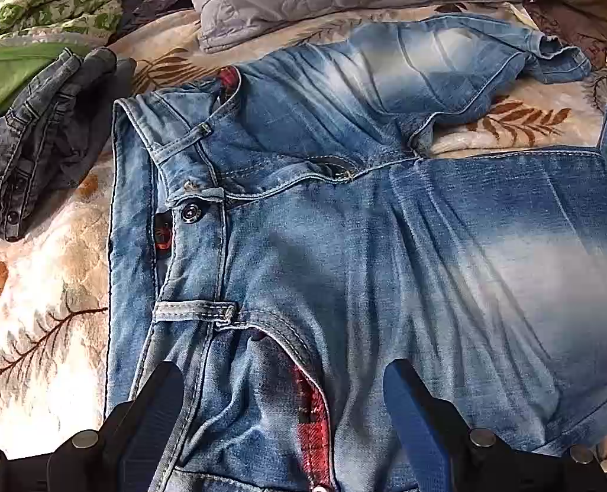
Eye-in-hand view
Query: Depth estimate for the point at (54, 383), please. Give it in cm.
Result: Around 23.6 centimeters.
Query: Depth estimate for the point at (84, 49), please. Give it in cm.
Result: Around 45.2 centimeters.
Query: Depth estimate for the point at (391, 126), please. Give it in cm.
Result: Around 30.8 centimeters.
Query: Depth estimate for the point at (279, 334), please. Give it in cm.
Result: Around 21.0 centimeters.
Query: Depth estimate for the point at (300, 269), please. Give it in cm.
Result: Around 24.6 centimeters.
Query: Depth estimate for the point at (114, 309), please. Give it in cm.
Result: Around 26.1 centimeters.
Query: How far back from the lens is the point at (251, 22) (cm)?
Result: Around 48.2 centimeters.
